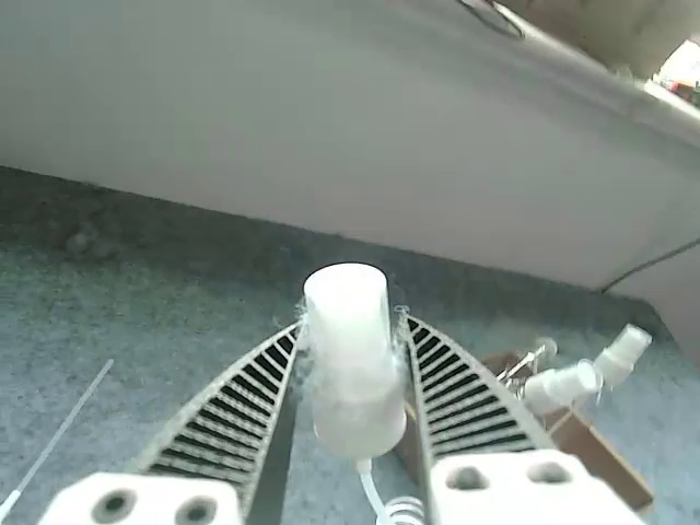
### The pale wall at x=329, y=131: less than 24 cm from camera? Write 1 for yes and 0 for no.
0

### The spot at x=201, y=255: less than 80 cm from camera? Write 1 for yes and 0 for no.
1

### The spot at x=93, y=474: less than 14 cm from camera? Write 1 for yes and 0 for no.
0

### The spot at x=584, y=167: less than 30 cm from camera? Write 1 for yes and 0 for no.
0

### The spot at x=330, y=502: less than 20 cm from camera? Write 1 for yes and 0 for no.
0

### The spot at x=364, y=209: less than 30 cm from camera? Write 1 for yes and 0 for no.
0

